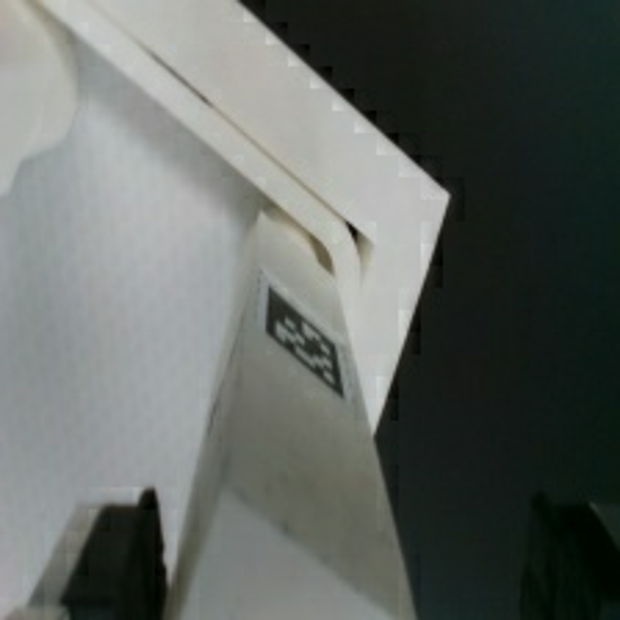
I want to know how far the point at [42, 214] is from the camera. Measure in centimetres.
17.3 centimetres
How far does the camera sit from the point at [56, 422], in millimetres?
189 millimetres
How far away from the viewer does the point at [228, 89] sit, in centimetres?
14.6 centimetres
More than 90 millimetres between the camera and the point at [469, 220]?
yes
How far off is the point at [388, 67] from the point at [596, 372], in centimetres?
12.7 centimetres
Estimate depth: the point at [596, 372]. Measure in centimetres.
20.4 centimetres
